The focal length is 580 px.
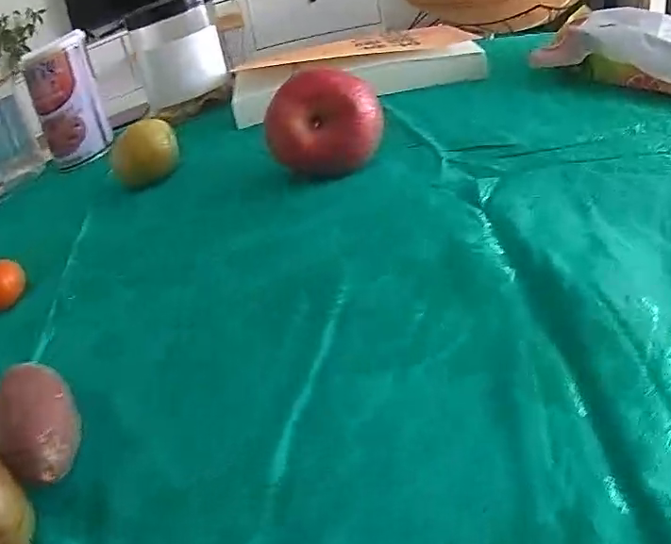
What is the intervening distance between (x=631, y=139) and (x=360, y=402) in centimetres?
25.9

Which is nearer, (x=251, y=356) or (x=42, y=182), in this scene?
(x=251, y=356)

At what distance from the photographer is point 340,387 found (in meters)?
0.21

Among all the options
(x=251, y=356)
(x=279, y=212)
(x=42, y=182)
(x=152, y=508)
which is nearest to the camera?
(x=152, y=508)

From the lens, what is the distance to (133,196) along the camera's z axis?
0.41 m

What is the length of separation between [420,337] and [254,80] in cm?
34.5

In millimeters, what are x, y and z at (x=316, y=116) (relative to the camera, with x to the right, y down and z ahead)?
(-13, -88, 321)

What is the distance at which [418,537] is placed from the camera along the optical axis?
0.499ft

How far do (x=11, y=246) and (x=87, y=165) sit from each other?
12.3 centimetres

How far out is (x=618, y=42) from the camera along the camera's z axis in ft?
1.28

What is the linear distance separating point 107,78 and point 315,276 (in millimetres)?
2758

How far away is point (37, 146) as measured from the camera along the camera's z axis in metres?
0.54

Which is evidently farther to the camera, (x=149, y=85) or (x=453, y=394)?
(x=149, y=85)

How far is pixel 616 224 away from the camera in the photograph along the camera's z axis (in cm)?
25.7

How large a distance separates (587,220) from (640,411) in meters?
0.12

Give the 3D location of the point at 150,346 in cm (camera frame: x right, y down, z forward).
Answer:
(-8.5, 3.0, 25.7)

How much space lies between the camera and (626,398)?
0.570ft

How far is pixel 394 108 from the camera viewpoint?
0.43 m

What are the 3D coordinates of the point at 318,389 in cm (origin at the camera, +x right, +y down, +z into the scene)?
(-0.7, 4.2, 20.9)

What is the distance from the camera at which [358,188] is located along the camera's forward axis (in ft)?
1.08

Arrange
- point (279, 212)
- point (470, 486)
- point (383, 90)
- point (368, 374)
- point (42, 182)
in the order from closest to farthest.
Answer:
point (470, 486) < point (368, 374) < point (279, 212) < point (383, 90) < point (42, 182)

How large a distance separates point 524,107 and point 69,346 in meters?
0.33

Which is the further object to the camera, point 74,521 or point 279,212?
point 279,212
